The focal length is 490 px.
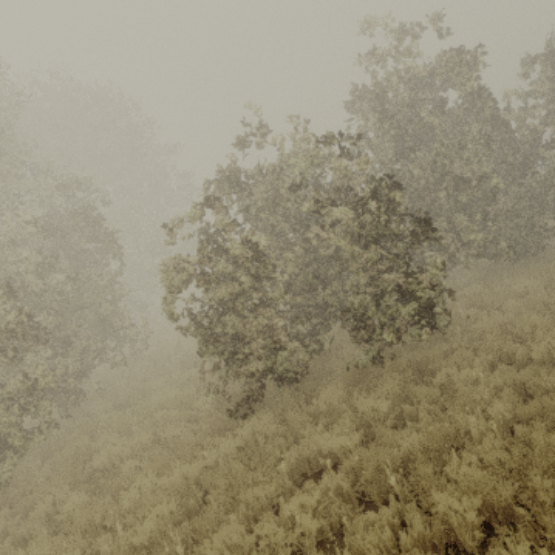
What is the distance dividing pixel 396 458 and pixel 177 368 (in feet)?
33.9

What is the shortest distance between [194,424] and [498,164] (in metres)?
10.4

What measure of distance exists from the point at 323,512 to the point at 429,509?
1.24 metres

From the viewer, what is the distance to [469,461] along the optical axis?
4981mm

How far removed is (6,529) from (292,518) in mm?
5103

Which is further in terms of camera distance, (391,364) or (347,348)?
(347,348)

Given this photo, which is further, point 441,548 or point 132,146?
point 132,146

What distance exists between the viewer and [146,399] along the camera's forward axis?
12869mm

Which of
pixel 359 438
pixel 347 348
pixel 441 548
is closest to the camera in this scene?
pixel 441 548

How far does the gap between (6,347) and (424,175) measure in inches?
374

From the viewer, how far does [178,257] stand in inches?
354

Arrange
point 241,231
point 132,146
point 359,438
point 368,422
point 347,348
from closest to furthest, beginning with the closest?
point 359,438 < point 368,422 < point 347,348 < point 241,231 < point 132,146

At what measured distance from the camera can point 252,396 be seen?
28.3 feet

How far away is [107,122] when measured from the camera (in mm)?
30072

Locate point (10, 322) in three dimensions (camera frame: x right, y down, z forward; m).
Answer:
(-4.54, 0.75, 9.31)

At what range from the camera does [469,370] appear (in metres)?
7.47

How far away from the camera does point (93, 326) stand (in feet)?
51.6

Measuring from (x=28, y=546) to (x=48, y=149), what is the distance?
25.8m

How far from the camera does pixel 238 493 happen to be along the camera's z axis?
6.42 meters

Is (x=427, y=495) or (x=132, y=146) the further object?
(x=132, y=146)

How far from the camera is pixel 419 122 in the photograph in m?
12.2
